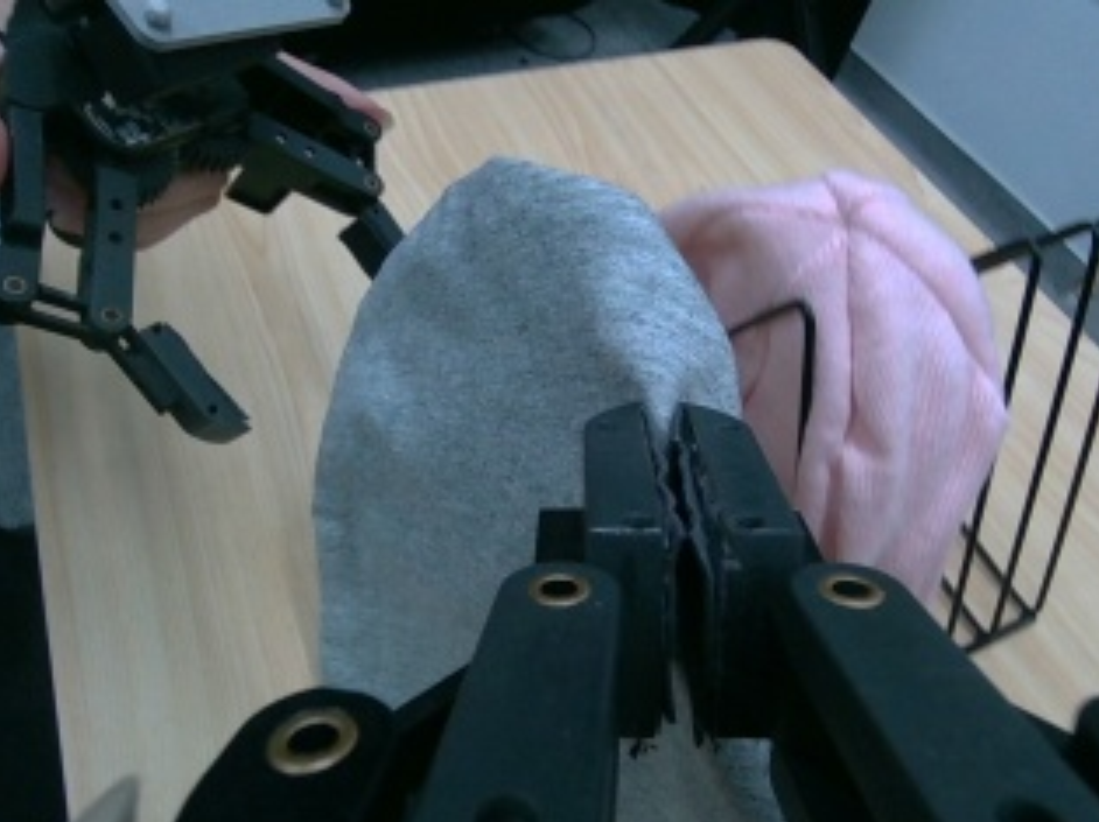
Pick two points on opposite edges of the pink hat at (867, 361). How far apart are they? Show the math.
Physical size ~ 12.7 cm
Edge pixels: (791, 182), (947, 549)
Apparent size = sqrt((947 - 791)**2 + (549 - 182)**2) = 399 px
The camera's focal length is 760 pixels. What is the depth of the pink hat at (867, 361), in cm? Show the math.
Distance from the camera = focal length * physical size / apparent size = 760 * 12.7 / 399 = 24.2 cm
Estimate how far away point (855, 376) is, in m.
0.222
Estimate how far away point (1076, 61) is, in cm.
130.1
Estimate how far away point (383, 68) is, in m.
1.489
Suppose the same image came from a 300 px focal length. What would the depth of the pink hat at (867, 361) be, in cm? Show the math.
Distance from the camera = focal length * physical size / apparent size = 300 * 12.7 / 399 = 9.5 cm
